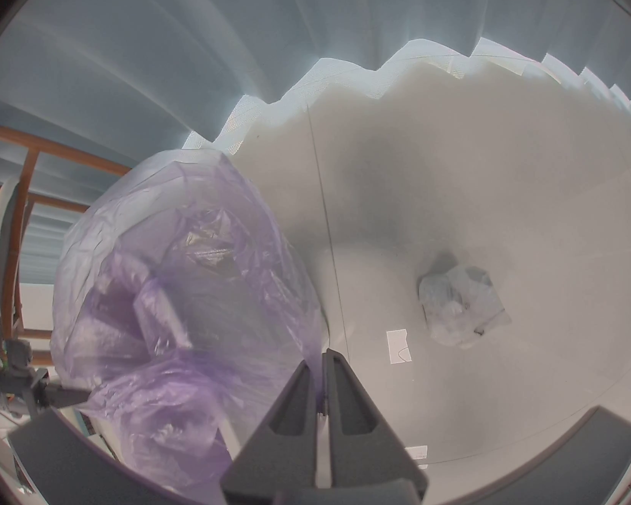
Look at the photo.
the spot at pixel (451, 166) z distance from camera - 257 mm
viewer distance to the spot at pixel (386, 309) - 268 mm
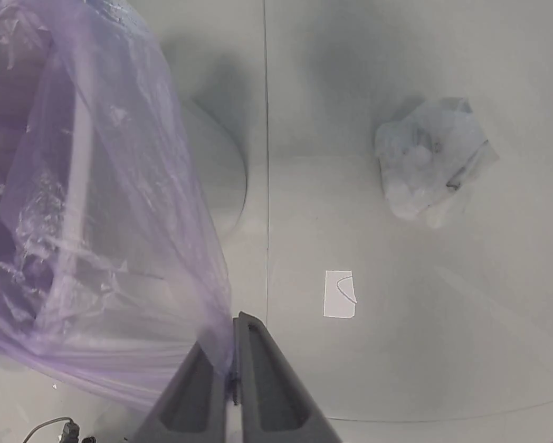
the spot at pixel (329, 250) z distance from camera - 293 mm
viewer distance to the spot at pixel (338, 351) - 295 mm
